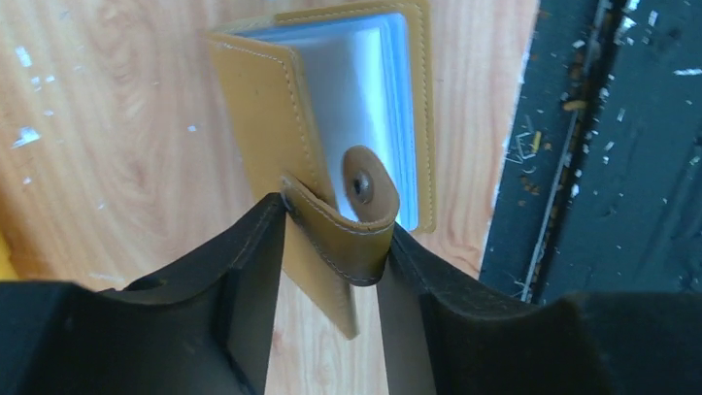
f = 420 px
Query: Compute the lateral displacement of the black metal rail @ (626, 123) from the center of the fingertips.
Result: Right: 120 mm.
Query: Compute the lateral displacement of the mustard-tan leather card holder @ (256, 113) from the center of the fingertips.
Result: Left: 25 mm.
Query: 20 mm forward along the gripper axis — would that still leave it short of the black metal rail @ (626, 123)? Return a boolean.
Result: True
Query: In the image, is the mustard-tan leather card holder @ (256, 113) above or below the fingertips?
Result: Above.
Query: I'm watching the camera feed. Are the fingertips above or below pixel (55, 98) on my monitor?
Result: Below.
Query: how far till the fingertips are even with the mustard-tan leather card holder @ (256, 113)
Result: Approximately 29 mm.
